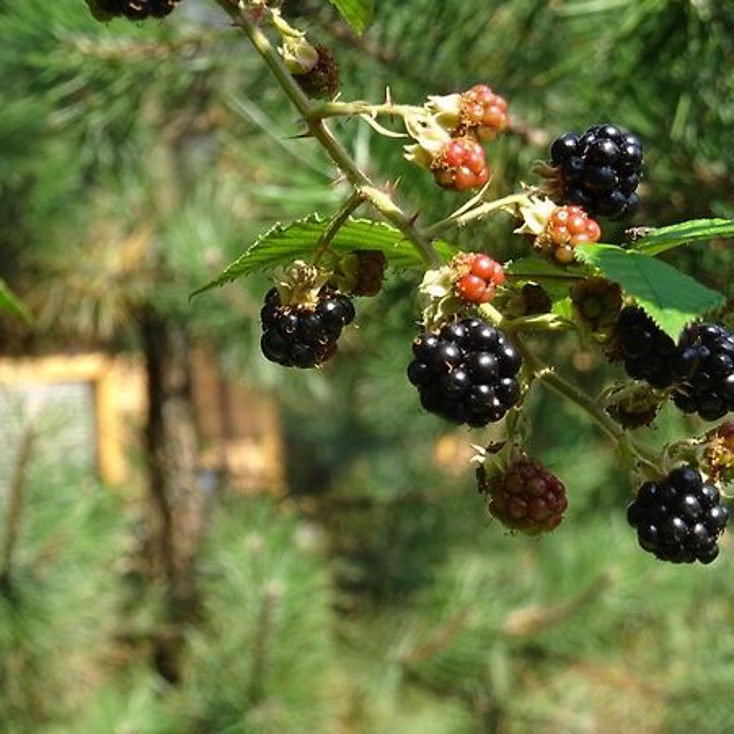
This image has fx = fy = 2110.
Please report the distance between the lens and the green leaf at 309,238. [millimeters] Tell me briefly.
383 millimeters from the camera.
What's the depth of the ripe black blackberry at 467,372 in this frame (millimeters)? Tell me briefly.
353 millimeters or so.
Tell me how far into the scene the surface at 524,268 sits, measured from the camera. [millimeters] Answer in a sentence.
I'd estimate 378 millimeters.
Next, the distance between the green leaf at 309,238 and the ripe black blackberry at 467,372. [millimeters] Tell me briefly.
~47 millimeters
Is the surface at 664,364 less than 300 millimeters out from the lens? Answer yes or no.
No
What depth does the camera see the surface at 475,333 at (millimeters)? Tell me briefly.
Somewhere near 360 millimeters.
